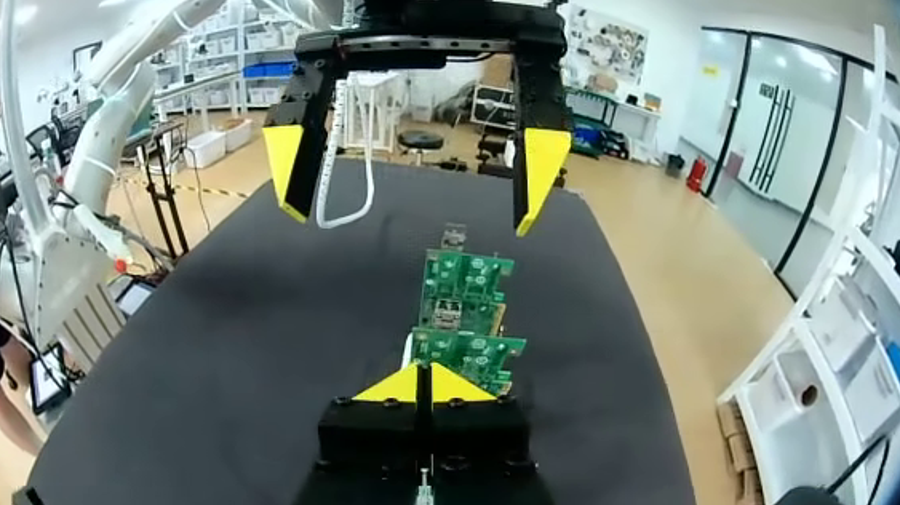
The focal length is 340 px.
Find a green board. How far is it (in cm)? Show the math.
Pixel: (470, 355)
Edges: (413, 355), (502, 366)
Size in pixels = √((502 − 413)² + (366 − 355)²) = 90 px
Actual size ≈ 5.4 cm
Depth = focal length × actual size / size in pixels = 340 × 5.4 / 90 = 20.4 cm
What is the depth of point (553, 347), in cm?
36.7
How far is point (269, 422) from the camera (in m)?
0.250
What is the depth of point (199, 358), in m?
0.286
